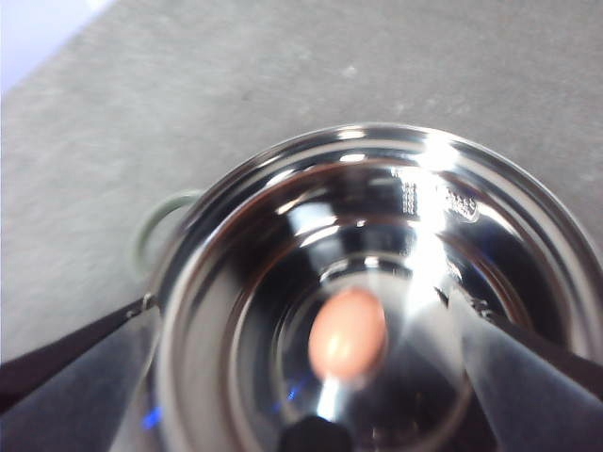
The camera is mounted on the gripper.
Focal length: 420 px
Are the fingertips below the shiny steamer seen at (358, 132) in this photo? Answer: Yes.
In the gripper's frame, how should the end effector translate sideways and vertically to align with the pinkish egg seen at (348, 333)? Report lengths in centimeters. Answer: Move the gripper 2.3 centimeters right and 7.7 centimeters down.
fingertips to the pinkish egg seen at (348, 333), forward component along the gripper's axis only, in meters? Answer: 0.093 meters from the fingertips.
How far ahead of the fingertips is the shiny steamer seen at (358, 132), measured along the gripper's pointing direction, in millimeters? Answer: I'd say 133 millimeters.
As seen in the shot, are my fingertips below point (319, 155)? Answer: Yes.
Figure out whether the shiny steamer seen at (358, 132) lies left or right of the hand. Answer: I'd say right.
